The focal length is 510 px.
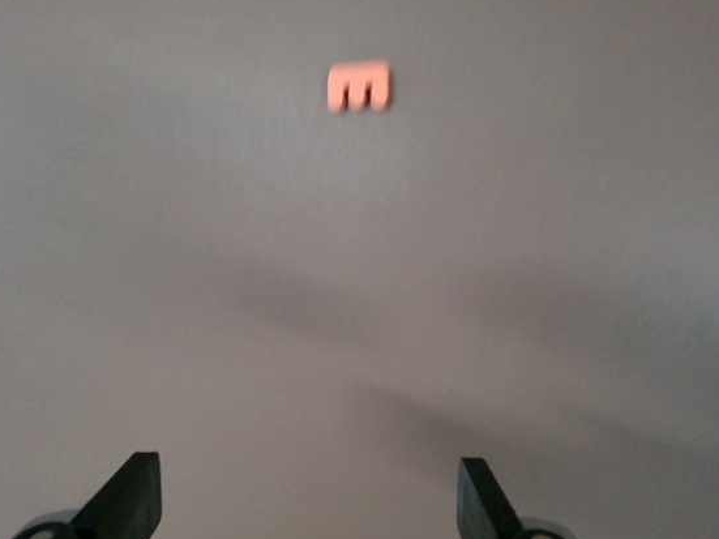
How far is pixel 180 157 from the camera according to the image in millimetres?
300

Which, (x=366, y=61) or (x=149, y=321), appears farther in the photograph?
(x=149, y=321)

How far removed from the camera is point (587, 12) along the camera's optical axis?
0.249 metres

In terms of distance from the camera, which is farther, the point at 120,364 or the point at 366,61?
the point at 120,364

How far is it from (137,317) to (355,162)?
0.168m

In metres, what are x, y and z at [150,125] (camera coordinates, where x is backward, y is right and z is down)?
(-0.302, -0.126, -0.086)

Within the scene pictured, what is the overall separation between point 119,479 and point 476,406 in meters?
0.193

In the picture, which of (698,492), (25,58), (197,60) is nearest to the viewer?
(698,492)

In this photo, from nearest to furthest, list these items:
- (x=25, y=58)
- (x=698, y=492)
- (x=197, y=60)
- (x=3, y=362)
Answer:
(x=698, y=492)
(x=197, y=60)
(x=25, y=58)
(x=3, y=362)

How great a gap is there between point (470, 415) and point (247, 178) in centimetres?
18.3

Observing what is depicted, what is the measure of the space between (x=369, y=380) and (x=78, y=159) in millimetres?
228

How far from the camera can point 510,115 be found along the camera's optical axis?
25.9 centimetres

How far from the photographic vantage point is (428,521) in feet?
0.928

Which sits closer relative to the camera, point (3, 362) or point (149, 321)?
point (149, 321)

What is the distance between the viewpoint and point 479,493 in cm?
12.5

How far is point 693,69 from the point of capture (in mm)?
241

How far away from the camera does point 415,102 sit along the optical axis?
269mm

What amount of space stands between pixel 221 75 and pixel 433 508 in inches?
10.83

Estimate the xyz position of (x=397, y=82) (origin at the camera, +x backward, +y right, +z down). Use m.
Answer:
(-0.270, 0.020, -0.098)

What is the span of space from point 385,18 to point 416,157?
0.074m

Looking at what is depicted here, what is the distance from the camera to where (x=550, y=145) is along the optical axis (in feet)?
0.841

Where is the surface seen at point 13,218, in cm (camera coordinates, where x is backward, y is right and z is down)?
(-32.9, -23.1, -3.4)

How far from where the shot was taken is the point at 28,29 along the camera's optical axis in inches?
12.43
